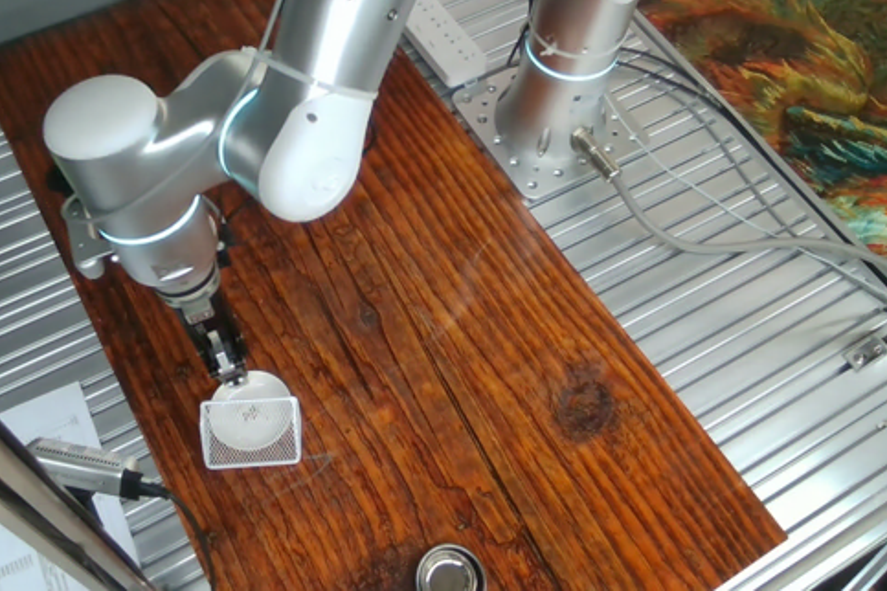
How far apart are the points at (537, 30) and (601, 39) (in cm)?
8.4
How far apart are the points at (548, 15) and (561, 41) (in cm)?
3.6
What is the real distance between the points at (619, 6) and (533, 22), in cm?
12.2
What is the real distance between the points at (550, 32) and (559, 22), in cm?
2.2
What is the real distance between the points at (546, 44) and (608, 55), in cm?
8.2
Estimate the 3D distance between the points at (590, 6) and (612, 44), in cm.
8.5
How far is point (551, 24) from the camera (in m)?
1.056
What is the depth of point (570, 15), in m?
1.028
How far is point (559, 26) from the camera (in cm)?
104.9
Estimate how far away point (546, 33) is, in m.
1.073
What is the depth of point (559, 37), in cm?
106.1
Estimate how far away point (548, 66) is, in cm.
110.9
